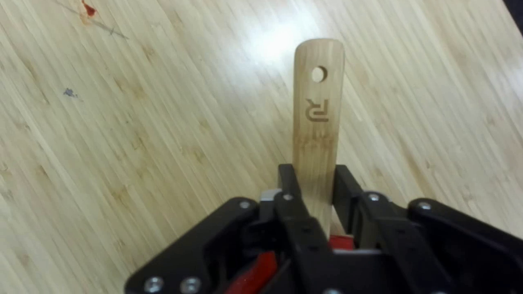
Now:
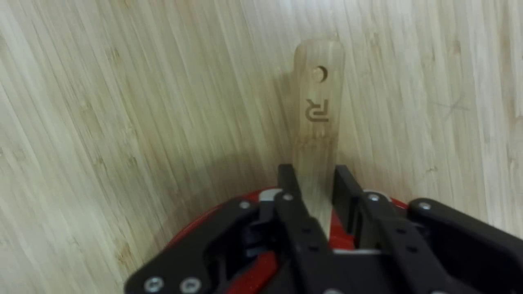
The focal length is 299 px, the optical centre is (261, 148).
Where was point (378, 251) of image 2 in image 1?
on the gripper
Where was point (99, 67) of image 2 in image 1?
[108, 256]
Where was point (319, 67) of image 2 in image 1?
moved
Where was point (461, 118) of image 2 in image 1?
hidden
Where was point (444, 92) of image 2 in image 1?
hidden
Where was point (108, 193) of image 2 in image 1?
out of view
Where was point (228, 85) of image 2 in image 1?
hidden
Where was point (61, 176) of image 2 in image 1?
out of view
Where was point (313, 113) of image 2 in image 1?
moved
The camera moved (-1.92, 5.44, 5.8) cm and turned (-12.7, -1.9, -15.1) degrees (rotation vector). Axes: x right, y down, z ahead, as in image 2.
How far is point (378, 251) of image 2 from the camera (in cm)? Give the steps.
In image 1: it moves with the camera, so can't triangulate
Estimated depth ≈ 9.7 cm
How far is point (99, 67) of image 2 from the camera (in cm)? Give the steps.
In image 1: (108, 256)
Lens distortion: small
Corrected for the turn = (108, 256) rotated by (12.7, 1.9, 15.1) degrees = (113, 146)
Parallax in y = 146 − 67 = 79 px
Pixels from centre = 146 − 148 = -2 px
Depth = (focal length × move down − pixels from centre × move ahead) / parallax = (299 × 5.44 − (-2) × 5.8) / 79 = (1626.56 − (-11.6)) / 79 = 1638.16 / 79 = 20.7 cm
